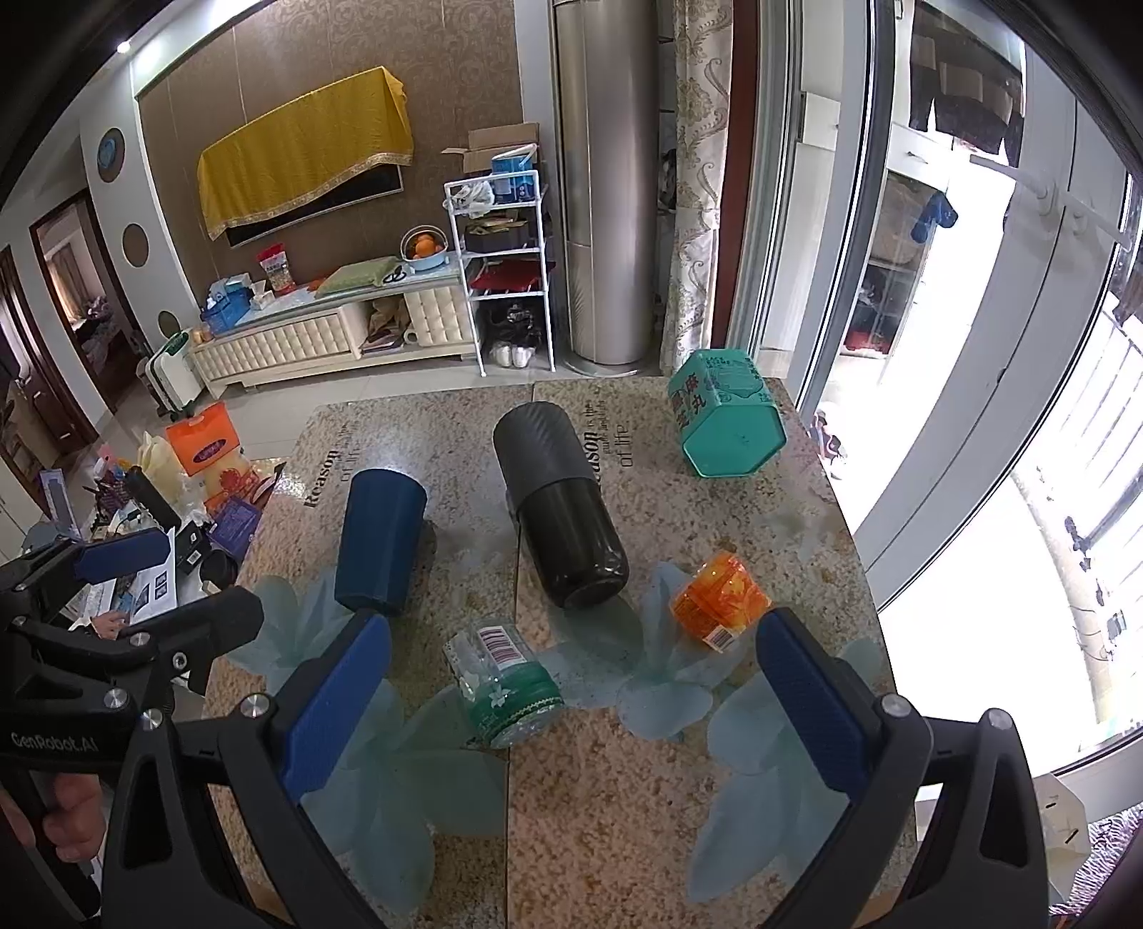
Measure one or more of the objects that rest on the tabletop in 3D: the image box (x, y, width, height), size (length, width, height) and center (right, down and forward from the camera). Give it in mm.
black tumbler bottle: [494, 402, 135, 207], [174, 68, 79], [-13, 39, 366] mm

